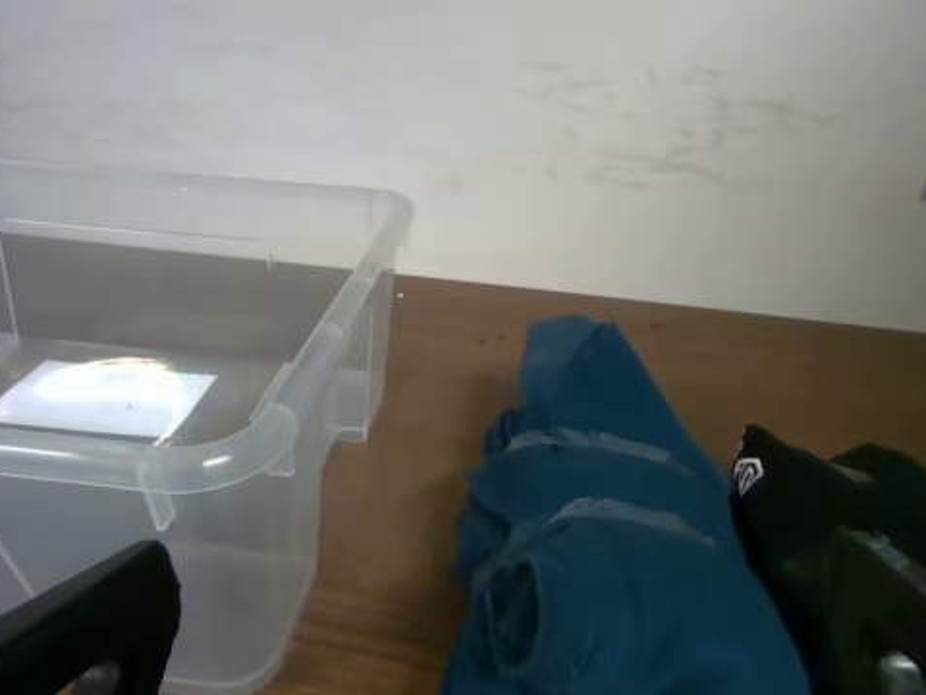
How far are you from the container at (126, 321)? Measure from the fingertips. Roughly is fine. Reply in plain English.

The gap between the jaw tips and the container at (126, 321) is about 0.45 m.

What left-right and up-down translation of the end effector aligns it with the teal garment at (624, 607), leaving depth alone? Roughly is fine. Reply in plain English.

To point right at the teal garment at (624, 607), I need to shift 0.05 m right and 0.09 m down.

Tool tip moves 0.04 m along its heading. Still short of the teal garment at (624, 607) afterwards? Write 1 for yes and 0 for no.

1

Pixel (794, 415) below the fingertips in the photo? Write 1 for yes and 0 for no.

0.

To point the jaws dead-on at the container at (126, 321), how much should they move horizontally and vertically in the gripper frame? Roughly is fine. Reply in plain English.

The sideways and vertical offset from the gripper's axis to the container at (126, 321) is 0.26 m left and 0.10 m down.

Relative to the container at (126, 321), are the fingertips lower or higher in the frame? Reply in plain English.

In the frame, the fingertips appear lower than the container at (126, 321).

